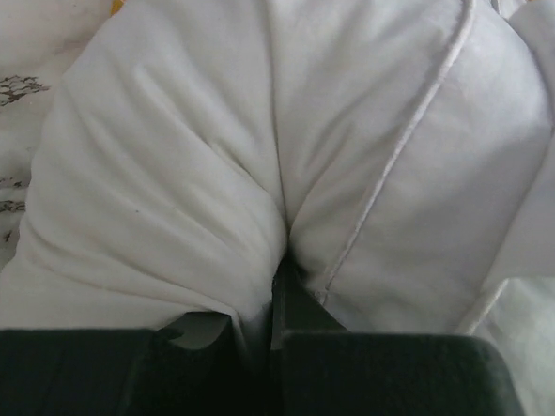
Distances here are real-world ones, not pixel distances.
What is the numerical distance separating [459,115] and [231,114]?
0.230 feet

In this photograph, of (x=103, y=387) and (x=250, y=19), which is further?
(x=250, y=19)

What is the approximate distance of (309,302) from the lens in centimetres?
9.3

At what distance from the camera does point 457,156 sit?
113mm

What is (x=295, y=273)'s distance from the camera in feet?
0.390

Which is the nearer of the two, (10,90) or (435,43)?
(435,43)

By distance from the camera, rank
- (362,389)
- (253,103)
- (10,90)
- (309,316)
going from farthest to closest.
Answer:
(10,90)
(253,103)
(309,316)
(362,389)

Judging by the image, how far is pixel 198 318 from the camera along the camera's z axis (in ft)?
0.270

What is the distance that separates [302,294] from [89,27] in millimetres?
302

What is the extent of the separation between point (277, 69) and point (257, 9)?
1.8 cm

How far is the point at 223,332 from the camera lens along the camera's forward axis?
7.3 cm

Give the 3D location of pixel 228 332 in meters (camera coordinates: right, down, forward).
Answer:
(-0.010, 0.026, 0.075)

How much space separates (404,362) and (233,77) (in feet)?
0.312

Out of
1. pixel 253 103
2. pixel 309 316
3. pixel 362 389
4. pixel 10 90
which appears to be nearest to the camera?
pixel 362 389

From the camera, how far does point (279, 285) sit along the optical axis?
0.108 m

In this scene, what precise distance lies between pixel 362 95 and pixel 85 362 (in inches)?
4.19

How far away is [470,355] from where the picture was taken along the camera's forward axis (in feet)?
0.103

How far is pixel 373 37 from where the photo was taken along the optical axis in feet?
0.380

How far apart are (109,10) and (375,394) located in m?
0.360

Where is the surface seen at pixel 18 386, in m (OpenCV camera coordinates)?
(-0.021, 0.015, 0.030)

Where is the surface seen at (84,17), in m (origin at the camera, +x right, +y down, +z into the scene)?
(-0.152, -0.150, 0.294)

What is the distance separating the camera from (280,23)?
110 millimetres

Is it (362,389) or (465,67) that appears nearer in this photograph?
(362,389)
